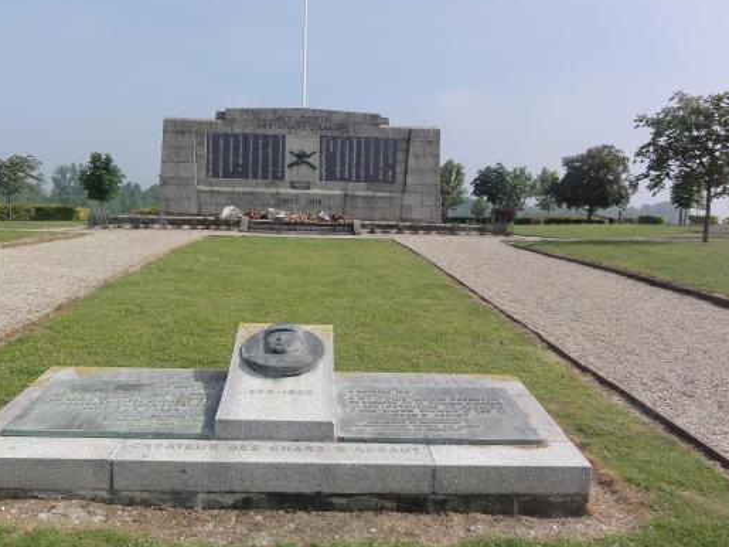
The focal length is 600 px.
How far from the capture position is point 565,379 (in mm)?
7366

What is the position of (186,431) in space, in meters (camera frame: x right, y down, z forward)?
(-1.35, 1.19, 4.44)

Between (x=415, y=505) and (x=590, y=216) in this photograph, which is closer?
(x=415, y=505)

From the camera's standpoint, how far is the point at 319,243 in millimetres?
22710

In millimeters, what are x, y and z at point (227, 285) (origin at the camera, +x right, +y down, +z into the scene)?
(-2829, 247, 12145)

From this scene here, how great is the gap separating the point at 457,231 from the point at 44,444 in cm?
2823

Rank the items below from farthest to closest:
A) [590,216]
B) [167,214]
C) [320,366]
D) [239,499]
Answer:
[590,216]
[167,214]
[320,366]
[239,499]

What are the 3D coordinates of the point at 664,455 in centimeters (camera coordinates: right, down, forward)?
(262, 159, 536)

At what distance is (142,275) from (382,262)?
264 inches

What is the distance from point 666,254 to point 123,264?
17.3 meters

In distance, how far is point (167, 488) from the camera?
410cm

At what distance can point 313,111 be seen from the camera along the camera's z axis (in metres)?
32.6

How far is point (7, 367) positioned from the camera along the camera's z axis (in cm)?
667

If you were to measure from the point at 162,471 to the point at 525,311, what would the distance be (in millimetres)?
8341

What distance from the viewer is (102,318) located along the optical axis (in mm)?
9071

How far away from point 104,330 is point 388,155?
26.6 meters

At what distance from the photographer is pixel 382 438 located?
454cm

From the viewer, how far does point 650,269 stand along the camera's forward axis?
1681 centimetres

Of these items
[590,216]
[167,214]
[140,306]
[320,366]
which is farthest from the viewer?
[590,216]

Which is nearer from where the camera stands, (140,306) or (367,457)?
(367,457)

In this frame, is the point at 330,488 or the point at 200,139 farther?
the point at 200,139

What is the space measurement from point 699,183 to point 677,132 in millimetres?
2258

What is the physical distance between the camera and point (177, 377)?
17.5ft
